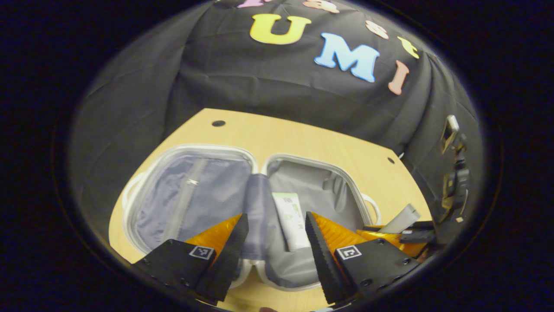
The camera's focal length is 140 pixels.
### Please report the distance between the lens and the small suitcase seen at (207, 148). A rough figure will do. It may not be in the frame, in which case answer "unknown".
roughly 31 centimetres

